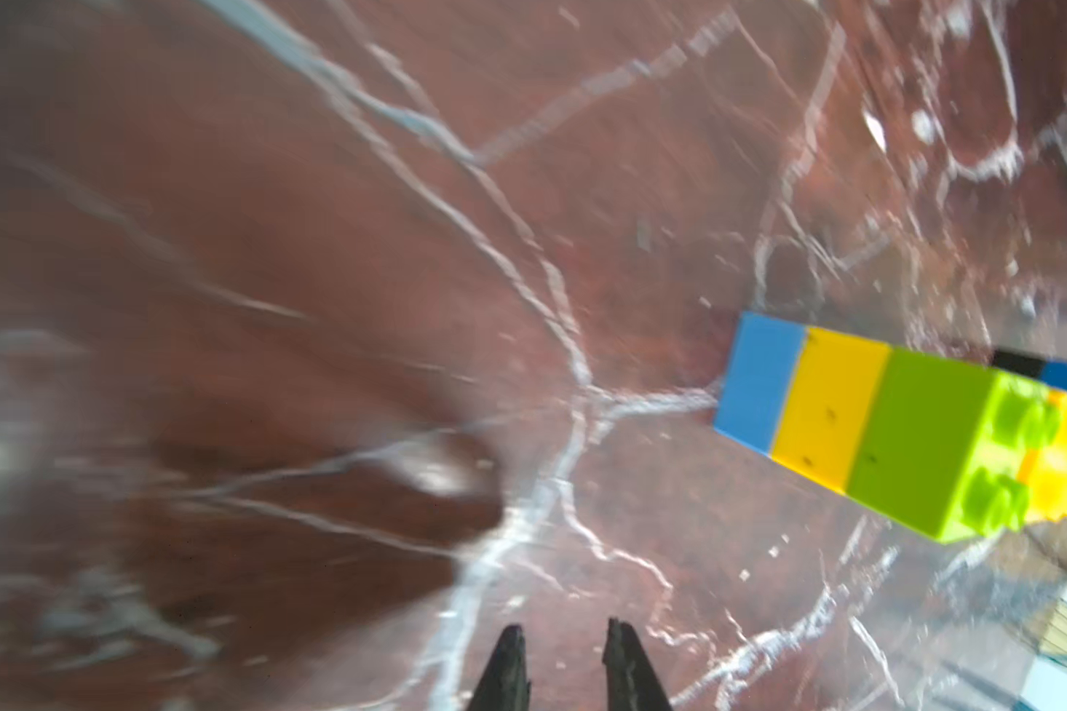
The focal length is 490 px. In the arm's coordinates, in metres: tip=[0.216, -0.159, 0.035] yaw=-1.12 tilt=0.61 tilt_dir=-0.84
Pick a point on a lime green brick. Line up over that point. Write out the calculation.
Lime green brick: at (957, 418)
Going straight down, the gripper lands at: (511, 574)
Error right in the picture ≈ 0.066 m
Error up in the picture ≈ 0.040 m
Picture right, in the arm's axes = (cos(yaw), sin(yaw)) = (cos(-1.12), sin(-1.12)) = (0.436, -0.900)
Picture up, in the arm's axes = (-sin(yaw), cos(yaw)) = (0.900, 0.436)
Move = error right × picture right + error up × picture up = 0.066 × (0.436, -0.900) + 0.040 × (0.900, 0.436) = (0.065, -0.042) m
Goal = tip + move = (0.216, -0.159) + (0.065, -0.042) = (0.281, -0.201) m
Length of the move = √(0.065² + (-0.042)²) = 0.077 m
Already lined up (within 0.02 m)? 0.077 ≥ 0.02, so no
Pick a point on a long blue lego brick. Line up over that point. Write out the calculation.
Long blue lego brick: at (768, 343)
Going straight down, the gripper lands at: (511, 574)
Error right in the picture ≈ 0.070 m
Error up in the picture ≈ 0.043 m
Picture right, in the arm's axes = (cos(yaw), sin(yaw)) = (cos(-1.12), sin(-1.12)) = (0.436, -0.900)
Picture up, in the arm's axes = (-sin(yaw), cos(yaw)) = (0.900, 0.436)
Move = error right × picture right + error up × picture up = 0.070 × (0.436, -0.900) + 0.043 × (0.900, 0.436) = (0.069, -0.044) m
Goal = tip + move = (0.216, -0.159) + (0.069, -0.044) = (0.285, -0.203) m
Length of the move = √(0.069² + (-0.044)²) = 0.082 m
Already lined up (within 0.02 m)? 0.082 ≥ 0.02, so no
